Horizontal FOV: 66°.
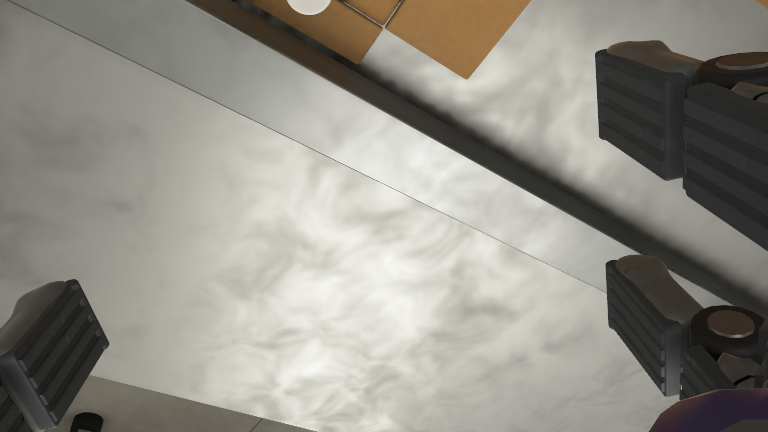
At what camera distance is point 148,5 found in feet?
1.04

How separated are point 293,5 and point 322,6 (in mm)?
13

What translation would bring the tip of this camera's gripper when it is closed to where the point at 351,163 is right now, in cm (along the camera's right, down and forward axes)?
(-1.2, -4.6, 25.3)

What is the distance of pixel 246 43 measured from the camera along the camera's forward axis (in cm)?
33.8

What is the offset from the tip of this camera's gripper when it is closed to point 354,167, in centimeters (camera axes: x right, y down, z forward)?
(-1.1, -4.3, 25.5)

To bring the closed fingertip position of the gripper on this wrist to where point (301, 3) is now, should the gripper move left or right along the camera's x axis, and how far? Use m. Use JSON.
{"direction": "left", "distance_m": 0.028}

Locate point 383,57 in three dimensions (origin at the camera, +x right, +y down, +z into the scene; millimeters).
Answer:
(0, -105, 391)

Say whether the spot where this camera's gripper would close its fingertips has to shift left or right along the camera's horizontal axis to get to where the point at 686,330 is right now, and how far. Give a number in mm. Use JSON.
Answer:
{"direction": "right", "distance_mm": 74}

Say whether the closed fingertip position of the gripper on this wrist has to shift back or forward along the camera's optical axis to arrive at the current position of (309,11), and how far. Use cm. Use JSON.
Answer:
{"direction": "forward", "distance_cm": 12.3}

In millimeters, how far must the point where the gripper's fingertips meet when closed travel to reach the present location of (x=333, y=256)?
356

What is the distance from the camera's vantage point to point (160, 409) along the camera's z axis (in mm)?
1904

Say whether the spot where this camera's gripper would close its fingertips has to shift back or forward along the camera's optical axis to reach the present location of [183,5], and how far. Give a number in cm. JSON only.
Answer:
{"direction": "forward", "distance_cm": 17.4}

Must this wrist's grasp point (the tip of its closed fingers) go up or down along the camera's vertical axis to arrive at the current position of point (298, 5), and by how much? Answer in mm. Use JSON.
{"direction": "up", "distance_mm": 105}

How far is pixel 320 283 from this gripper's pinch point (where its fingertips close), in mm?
378

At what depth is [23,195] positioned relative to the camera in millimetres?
425

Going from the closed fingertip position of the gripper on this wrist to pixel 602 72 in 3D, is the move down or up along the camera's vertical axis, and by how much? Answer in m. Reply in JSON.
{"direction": "up", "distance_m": 0.041}

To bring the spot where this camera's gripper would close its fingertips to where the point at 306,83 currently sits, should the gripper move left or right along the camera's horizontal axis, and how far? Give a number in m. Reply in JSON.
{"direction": "left", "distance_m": 0.038}

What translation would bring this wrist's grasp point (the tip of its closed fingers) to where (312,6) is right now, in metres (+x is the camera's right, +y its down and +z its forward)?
(-0.023, -0.105, 0.121)
